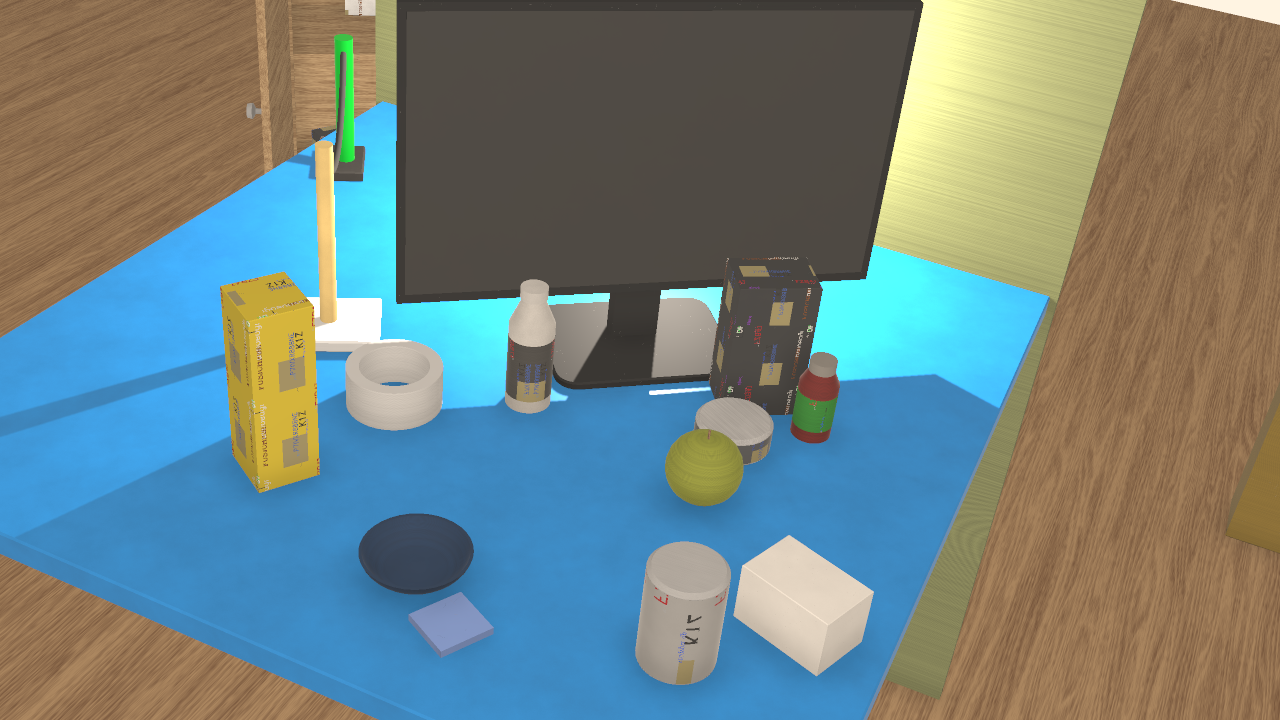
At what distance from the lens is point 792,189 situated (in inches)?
66.27

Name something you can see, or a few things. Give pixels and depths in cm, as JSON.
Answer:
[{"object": "box", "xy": [765, 331], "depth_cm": 159.5}, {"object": "can", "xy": [739, 425], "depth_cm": 158.2}]

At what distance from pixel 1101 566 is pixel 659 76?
5.057 feet

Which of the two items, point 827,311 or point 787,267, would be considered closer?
point 787,267

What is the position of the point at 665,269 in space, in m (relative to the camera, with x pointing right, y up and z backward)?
(0.029, 0.104, -1.702)

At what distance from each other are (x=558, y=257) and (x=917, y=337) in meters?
0.478

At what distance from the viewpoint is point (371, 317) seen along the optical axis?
67.92 inches

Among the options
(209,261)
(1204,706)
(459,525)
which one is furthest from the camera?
(1204,706)

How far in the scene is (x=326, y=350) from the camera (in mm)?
1681

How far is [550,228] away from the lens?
163.3 cm

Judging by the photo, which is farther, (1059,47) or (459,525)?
(1059,47)

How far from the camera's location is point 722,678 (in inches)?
51.96

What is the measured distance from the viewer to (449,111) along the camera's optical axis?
1524mm

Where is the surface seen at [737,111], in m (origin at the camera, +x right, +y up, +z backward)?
(0.106, 0.271, -1.608)

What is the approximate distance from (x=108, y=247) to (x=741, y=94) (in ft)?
6.917

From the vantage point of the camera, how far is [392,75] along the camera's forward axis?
7.289ft

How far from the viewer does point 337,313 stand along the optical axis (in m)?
1.725

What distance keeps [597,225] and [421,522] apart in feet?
1.350
